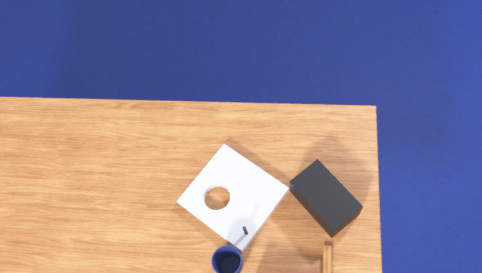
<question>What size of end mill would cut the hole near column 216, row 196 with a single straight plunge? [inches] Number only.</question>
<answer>1.9</answer>
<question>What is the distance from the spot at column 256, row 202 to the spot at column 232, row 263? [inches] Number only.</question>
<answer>4.2</answer>
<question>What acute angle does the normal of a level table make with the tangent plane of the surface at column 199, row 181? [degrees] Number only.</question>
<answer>90</answer>
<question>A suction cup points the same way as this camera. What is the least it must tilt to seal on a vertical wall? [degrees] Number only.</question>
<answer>65</answer>
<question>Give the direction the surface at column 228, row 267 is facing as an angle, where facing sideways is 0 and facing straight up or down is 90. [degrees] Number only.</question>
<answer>90</answer>
